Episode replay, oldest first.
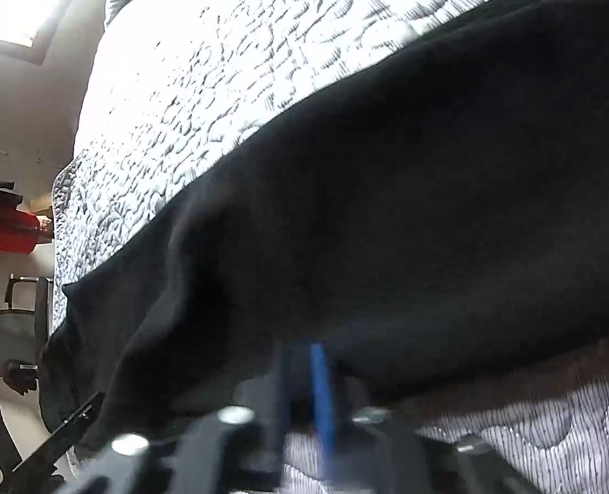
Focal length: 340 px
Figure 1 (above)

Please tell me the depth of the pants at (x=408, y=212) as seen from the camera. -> Approx. 12.1 cm
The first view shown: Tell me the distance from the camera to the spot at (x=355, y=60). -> Approx. 15.3 cm
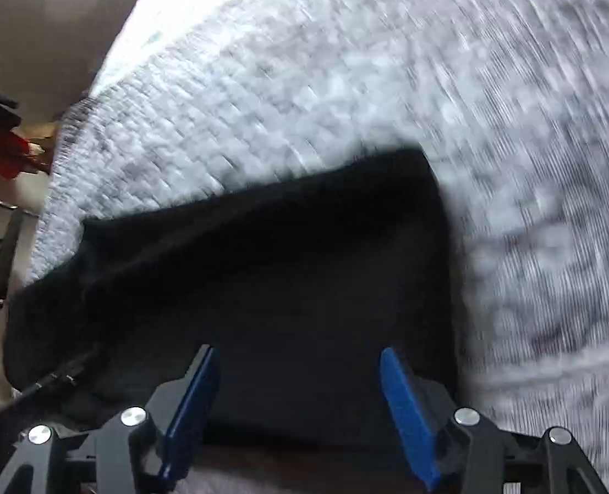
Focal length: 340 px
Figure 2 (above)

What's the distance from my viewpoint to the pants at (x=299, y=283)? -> Approx. 17.8 cm
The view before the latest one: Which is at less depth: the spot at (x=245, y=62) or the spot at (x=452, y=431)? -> The spot at (x=452, y=431)
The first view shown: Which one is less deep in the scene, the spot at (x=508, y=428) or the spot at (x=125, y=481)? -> The spot at (x=125, y=481)
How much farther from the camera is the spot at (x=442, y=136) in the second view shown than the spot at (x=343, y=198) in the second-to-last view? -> 3.6 cm
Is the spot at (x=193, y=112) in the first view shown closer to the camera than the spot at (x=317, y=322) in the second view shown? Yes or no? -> No
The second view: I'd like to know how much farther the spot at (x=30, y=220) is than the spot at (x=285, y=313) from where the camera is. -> Approx. 154.9 cm
